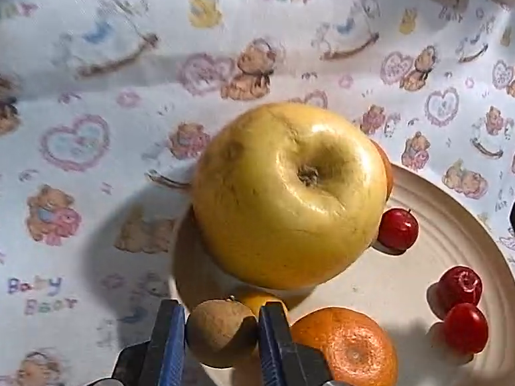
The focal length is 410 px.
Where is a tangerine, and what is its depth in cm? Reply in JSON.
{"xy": [348, 352], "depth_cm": 13.6}
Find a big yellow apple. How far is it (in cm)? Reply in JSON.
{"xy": [285, 196], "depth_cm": 15.4}
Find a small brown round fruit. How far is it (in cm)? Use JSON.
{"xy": [220, 333], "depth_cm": 11.7}
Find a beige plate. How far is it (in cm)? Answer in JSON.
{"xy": [494, 289], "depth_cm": 19.6}
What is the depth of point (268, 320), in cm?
11.0
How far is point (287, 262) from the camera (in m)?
0.16
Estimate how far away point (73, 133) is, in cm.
19.2
